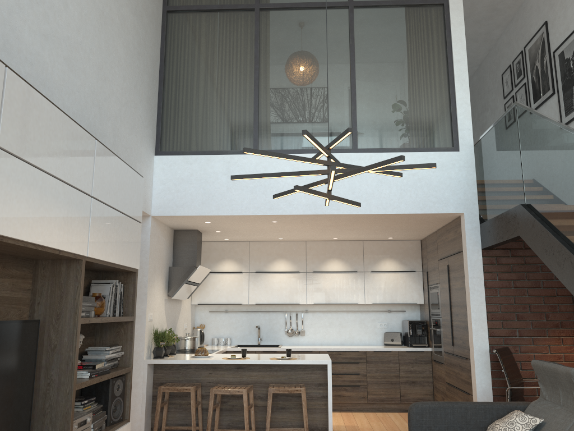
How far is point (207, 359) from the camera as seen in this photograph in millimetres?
5315

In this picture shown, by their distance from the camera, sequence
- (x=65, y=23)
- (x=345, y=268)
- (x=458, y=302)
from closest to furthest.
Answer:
(x=65, y=23), (x=458, y=302), (x=345, y=268)

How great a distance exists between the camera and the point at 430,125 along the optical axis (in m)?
5.67

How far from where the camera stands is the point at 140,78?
5229 millimetres

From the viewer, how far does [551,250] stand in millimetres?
3818

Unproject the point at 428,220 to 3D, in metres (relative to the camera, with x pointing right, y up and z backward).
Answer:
(1.67, -0.06, -5.88)

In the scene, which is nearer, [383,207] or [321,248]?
[383,207]

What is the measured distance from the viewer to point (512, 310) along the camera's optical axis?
5.21m

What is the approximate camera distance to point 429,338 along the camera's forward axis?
7.00 meters

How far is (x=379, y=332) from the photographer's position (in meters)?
7.54

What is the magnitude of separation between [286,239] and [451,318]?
8.62 ft

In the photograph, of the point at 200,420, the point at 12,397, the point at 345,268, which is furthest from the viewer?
the point at 345,268

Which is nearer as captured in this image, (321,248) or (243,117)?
(243,117)

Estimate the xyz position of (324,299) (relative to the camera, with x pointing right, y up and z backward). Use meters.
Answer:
(0.55, -1.25, -7.35)

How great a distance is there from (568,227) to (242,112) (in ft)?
11.8

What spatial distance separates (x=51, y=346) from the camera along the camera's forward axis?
3027mm

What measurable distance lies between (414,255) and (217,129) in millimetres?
3549

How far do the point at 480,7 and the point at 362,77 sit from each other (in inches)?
104

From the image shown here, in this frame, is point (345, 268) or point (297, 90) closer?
point (297, 90)

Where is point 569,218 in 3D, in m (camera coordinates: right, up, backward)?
(2.07, -0.02, -3.64)

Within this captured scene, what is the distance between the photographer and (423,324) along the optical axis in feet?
23.3

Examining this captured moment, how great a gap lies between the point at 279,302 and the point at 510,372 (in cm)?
345

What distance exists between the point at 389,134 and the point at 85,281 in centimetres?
358
